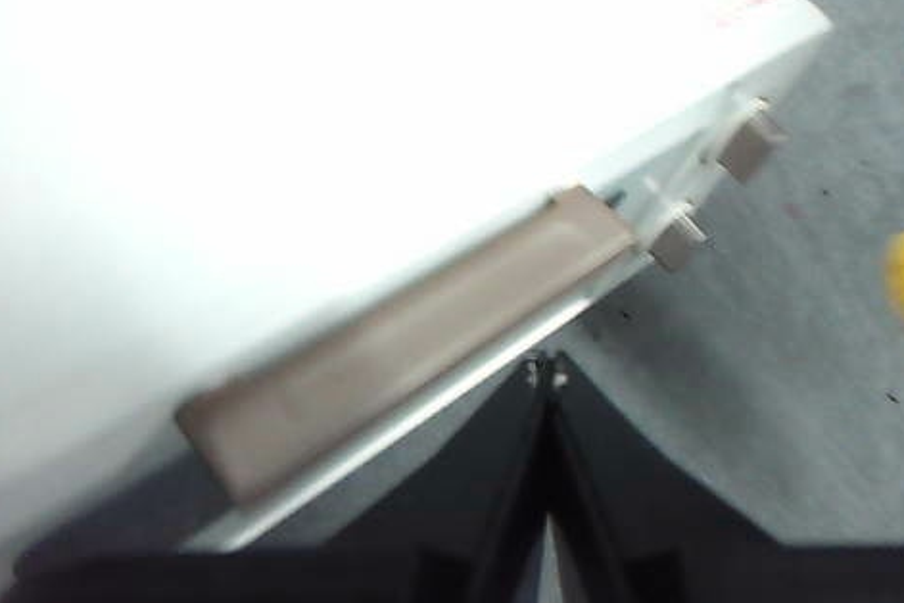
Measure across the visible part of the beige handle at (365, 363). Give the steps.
Physical span ≈ 13.2 cm
Edge pixels: (206, 459), (615, 214)
Span in the image = sqrt((615 - 206)^2 + (459 - 214)^2) = 477 px
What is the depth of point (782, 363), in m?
0.50
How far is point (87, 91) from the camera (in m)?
0.23
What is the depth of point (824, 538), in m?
0.44
